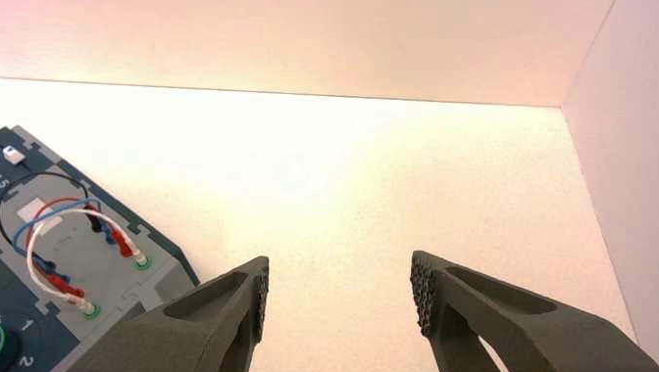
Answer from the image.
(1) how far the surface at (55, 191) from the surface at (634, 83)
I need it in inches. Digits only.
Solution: 25.3
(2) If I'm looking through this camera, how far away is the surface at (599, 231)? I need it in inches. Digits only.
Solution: 19.3
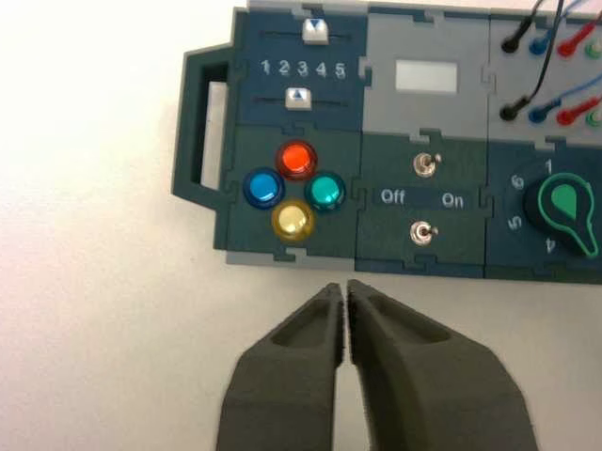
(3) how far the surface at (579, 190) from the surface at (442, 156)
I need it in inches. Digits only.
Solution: 4.0
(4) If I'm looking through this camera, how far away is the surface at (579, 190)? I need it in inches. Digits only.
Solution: 11.5
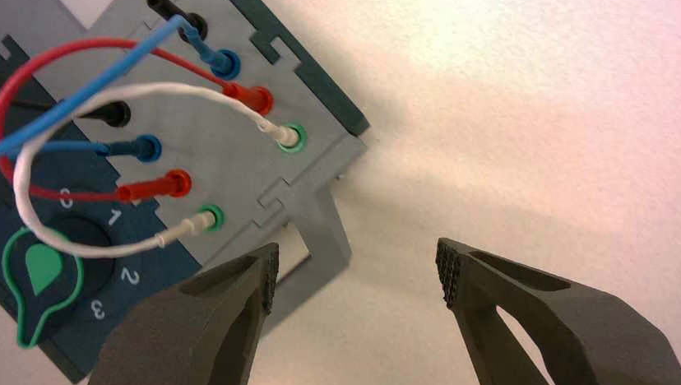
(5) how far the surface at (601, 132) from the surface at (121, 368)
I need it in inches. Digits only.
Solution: 9.6
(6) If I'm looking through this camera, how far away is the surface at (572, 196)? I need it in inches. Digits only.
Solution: 8.1
